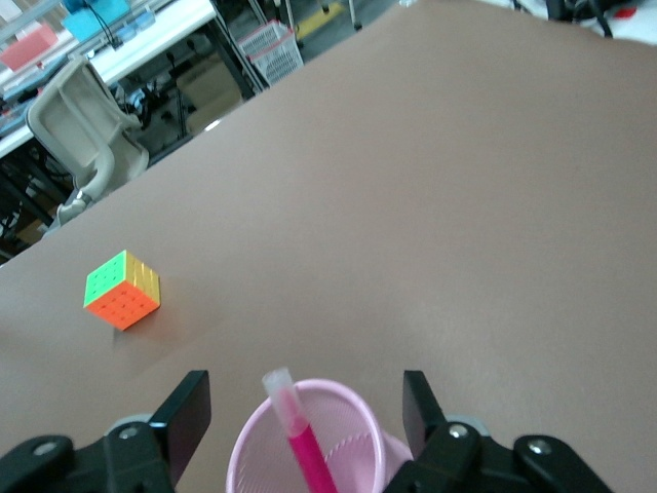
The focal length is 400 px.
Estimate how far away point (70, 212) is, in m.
1.411
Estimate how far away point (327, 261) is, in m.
0.419
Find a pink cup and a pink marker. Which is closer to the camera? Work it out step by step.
Pink cup: pixel (363, 457), depth: about 27.8 cm
Pink marker: pixel (279, 385), depth: about 22.0 cm
Comparison: 22.0 < 27.8
Closer: pink marker
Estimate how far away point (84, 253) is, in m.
0.679
